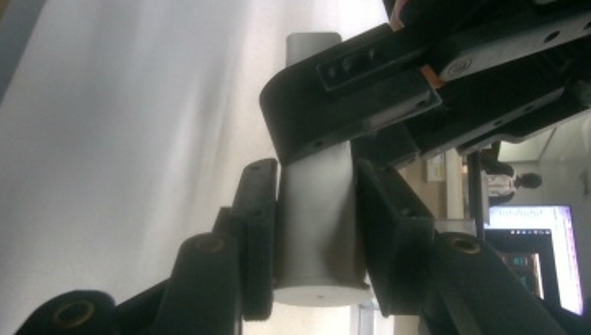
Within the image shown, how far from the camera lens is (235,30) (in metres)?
0.167

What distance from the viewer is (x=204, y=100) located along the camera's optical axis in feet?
0.472

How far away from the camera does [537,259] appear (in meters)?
1.463

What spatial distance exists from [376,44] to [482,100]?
74 mm

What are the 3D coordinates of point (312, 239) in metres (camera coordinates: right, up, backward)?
(0.003, -0.015, -0.073)

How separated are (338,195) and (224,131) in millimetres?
89

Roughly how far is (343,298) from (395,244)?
20 mm

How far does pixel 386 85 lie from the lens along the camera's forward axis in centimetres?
7.2

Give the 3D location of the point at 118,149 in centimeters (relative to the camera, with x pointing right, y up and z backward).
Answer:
(-5.4, 0.5, -10.6)

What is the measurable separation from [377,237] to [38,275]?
0.080 m

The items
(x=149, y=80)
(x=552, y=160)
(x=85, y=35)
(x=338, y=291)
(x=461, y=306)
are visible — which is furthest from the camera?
(x=552, y=160)

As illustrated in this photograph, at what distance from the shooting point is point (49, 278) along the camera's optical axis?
0.283ft

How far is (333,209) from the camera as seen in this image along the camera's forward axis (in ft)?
0.253

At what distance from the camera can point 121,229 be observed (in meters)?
0.106

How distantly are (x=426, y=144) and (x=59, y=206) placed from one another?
0.115m

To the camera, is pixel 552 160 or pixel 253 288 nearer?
pixel 253 288

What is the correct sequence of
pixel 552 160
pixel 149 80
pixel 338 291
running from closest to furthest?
pixel 338 291 → pixel 149 80 → pixel 552 160

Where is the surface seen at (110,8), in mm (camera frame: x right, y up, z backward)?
(-56, 48, -105)

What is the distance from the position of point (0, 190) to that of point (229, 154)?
0.089 meters

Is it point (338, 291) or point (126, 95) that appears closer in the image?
point (338, 291)

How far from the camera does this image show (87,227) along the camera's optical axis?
3.77 inches

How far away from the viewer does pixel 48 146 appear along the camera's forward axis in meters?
0.087

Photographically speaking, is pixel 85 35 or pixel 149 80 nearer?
pixel 85 35
